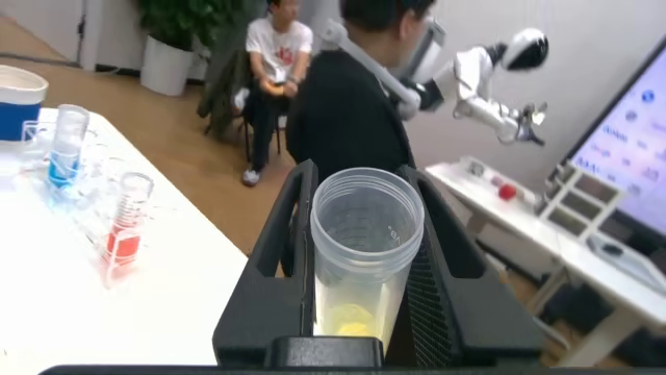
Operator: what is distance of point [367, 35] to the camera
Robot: About 0.67m from the camera.
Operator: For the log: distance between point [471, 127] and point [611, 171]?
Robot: approx 1.01m
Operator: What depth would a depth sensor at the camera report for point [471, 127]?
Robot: Maybe 2.83m.
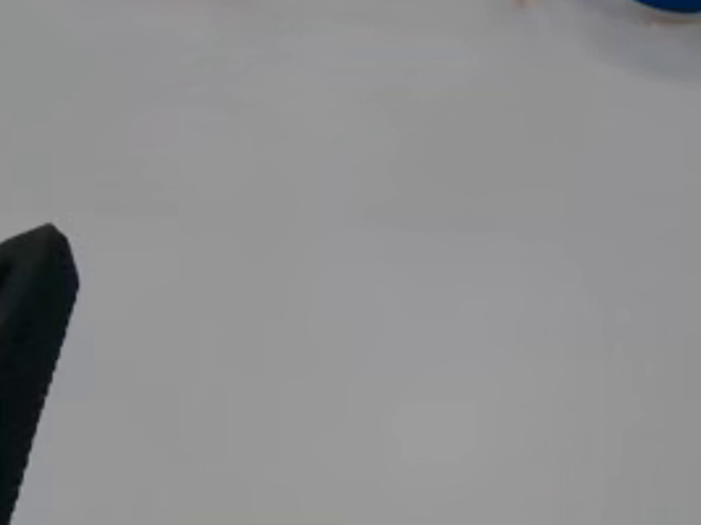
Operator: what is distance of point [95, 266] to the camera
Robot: About 0.32m from the camera.
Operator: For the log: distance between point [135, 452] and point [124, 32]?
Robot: approx 0.26m
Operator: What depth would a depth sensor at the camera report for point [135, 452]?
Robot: Maybe 0.26m.
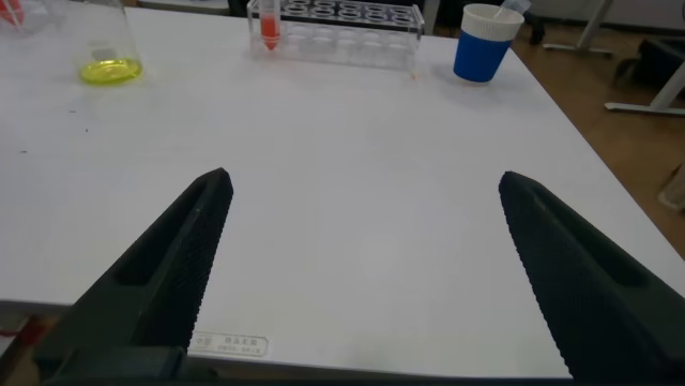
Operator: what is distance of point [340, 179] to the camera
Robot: About 0.33m from the camera.
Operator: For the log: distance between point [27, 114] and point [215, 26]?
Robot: approx 0.32m
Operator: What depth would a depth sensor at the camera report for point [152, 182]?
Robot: Maybe 0.31m.
